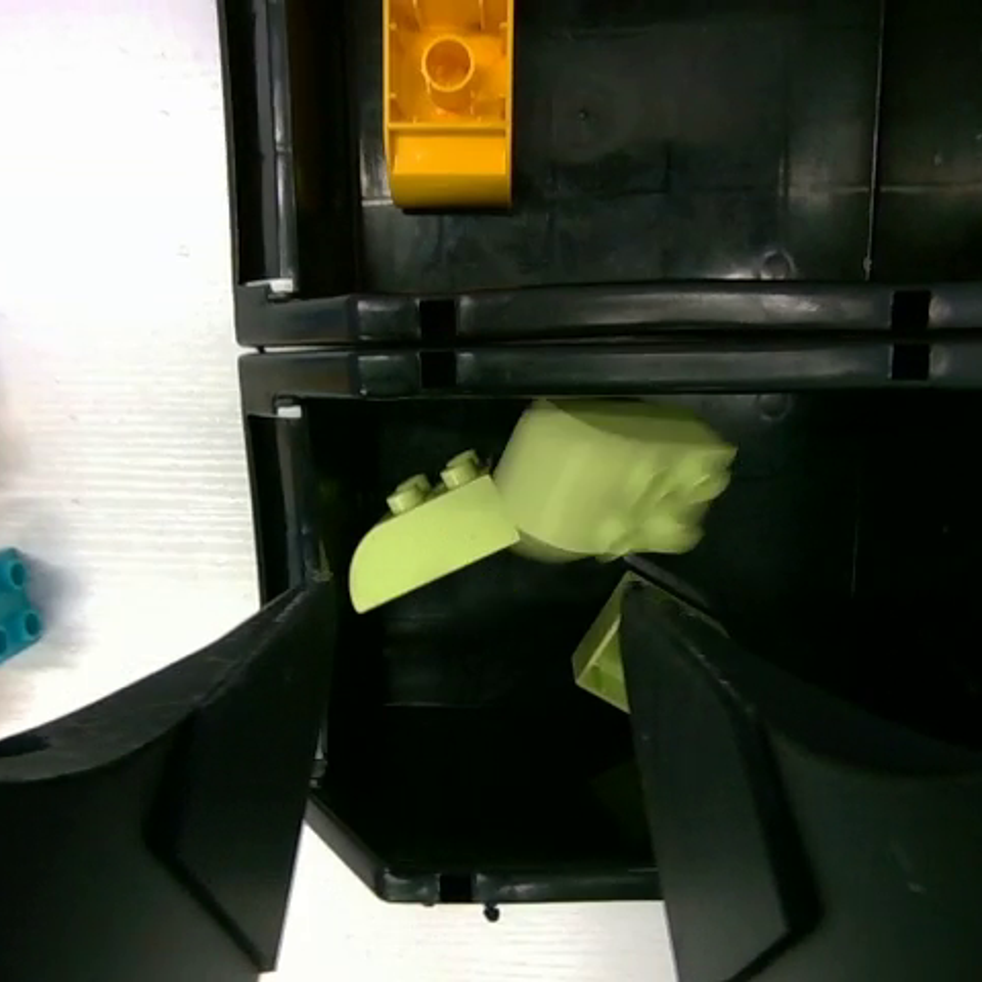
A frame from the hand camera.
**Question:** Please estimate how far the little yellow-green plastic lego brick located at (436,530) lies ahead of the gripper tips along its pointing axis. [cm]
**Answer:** 4.4

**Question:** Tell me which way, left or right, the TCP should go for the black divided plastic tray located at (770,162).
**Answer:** right

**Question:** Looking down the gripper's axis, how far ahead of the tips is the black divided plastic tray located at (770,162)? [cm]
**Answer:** 12.7

